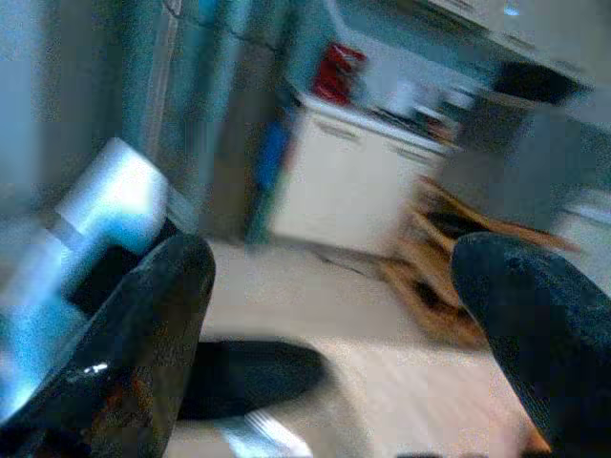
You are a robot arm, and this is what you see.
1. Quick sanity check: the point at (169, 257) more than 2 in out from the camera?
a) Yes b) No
a)
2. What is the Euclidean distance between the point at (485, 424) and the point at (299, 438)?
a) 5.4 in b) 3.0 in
a)
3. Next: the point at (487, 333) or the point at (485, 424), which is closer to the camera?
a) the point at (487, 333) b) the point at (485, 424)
a)
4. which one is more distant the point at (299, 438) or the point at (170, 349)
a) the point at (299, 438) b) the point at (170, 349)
a)
